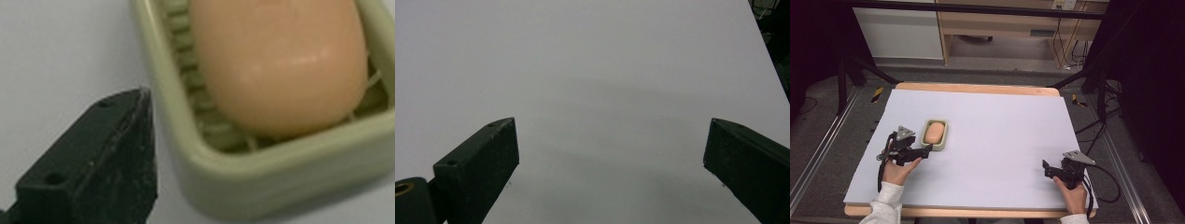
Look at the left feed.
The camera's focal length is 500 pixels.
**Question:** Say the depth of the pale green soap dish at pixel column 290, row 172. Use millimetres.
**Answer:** 147 millimetres

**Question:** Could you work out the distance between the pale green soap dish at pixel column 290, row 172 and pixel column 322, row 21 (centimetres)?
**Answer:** 4.8 centimetres

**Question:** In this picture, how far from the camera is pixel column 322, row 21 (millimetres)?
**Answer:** 152 millimetres

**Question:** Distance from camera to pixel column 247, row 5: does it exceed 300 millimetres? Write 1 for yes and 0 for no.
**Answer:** 0

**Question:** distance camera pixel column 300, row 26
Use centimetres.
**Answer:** 15.1 centimetres

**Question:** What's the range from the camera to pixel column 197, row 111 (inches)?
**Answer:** 6.7 inches

